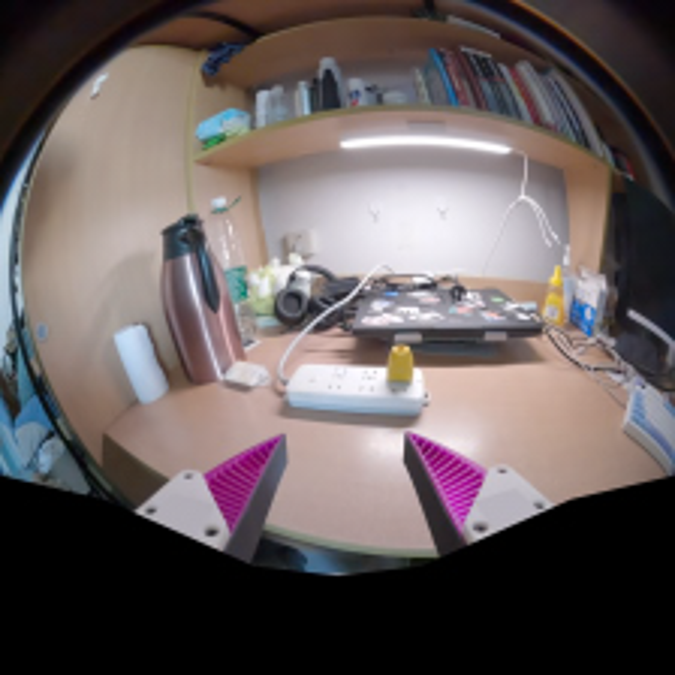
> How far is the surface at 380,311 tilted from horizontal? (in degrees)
1
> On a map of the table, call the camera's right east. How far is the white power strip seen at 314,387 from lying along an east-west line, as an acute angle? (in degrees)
13
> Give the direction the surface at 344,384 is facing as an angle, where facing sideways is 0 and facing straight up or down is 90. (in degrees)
89
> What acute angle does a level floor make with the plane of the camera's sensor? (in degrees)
66
